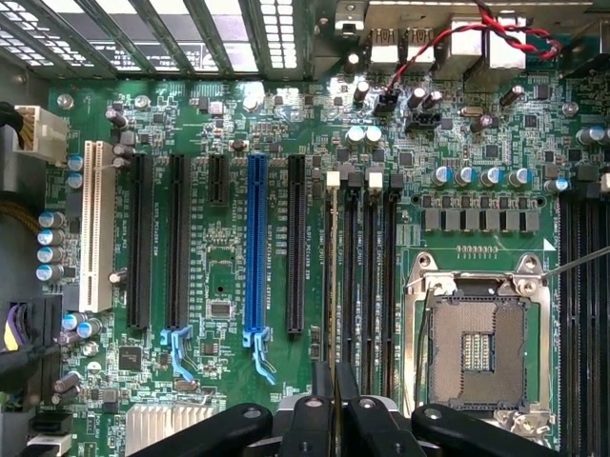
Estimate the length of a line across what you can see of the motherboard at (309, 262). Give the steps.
Real span: about 27.1 cm
Edges: (39, 268), (557, 258)
Span in pixels = sqrt((557 - 39)^2 + (268 - 258)^2) = 518 px
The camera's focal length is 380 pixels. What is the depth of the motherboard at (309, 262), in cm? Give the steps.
Depth = focal length * real span / span in pixels = 380 * 27.1 / 518 = 19.9 cm
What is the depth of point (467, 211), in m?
0.19
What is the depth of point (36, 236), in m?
0.20
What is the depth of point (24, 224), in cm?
19.1
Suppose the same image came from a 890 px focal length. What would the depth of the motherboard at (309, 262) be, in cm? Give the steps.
Depth = focal length * real span / span in pixels = 890 * 27.1 / 518 = 46.6 cm
